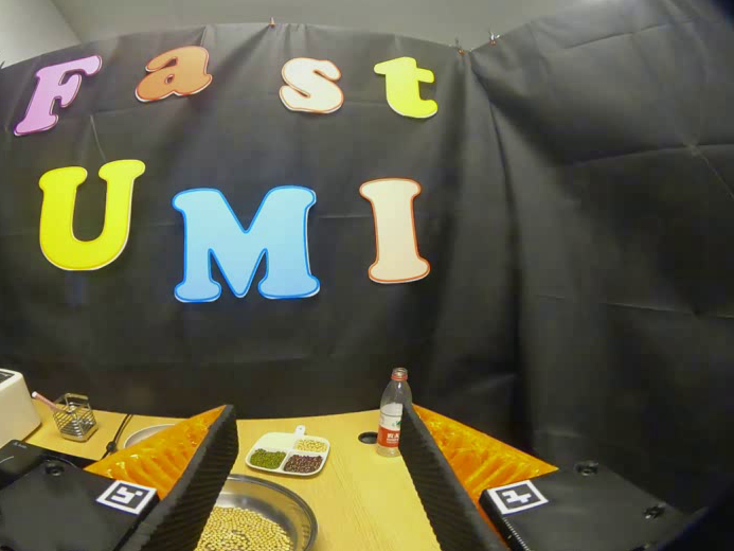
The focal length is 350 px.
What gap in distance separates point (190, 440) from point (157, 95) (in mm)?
1005

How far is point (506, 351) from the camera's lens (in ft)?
2.923

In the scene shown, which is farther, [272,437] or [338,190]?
[338,190]

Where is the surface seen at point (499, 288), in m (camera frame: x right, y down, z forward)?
(0.374, 0.043, 0.908)

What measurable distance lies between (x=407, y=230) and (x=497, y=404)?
2.067 feet

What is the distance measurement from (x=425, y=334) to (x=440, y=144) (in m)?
0.637

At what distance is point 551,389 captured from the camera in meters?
0.718

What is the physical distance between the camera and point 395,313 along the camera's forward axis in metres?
0.911

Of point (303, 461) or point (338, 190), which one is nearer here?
point (303, 461)

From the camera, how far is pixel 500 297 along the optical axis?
0.905 meters

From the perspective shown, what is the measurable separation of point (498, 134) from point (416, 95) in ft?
0.941

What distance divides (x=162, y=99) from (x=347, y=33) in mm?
647

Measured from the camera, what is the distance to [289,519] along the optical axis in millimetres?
382

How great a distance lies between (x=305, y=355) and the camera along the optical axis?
83.5 cm

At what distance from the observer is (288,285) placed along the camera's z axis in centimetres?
82.3

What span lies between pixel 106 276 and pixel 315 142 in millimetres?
677

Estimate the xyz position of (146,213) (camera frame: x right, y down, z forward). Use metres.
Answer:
(-0.541, -0.175, 0.703)

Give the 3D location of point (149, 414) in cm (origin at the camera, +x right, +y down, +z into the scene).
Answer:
(-55.5, 42.6, 69.2)

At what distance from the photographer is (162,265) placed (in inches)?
28.36

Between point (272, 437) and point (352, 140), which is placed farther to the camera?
point (352, 140)

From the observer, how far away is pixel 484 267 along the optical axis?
0.924m
